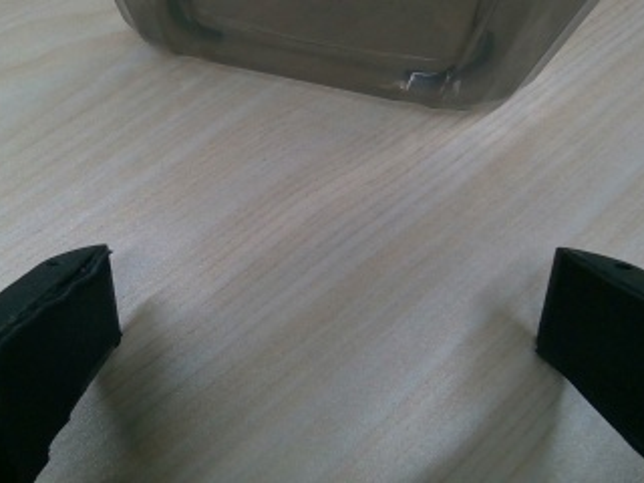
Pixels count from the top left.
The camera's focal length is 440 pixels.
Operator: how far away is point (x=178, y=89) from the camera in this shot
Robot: Approx. 12.9 cm.
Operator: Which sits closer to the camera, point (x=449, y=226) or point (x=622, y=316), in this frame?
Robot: Point (x=622, y=316).
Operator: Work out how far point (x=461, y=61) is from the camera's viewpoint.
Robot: Approx. 14.0 cm.
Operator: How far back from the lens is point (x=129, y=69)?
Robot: Approx. 13.1 cm.
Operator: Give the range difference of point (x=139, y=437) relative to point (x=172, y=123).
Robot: Approx. -3.4 cm.
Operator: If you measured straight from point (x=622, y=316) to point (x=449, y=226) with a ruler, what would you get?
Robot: Approx. 4.8 cm.
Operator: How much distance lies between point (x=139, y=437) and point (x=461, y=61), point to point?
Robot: Approx. 13.8 cm.
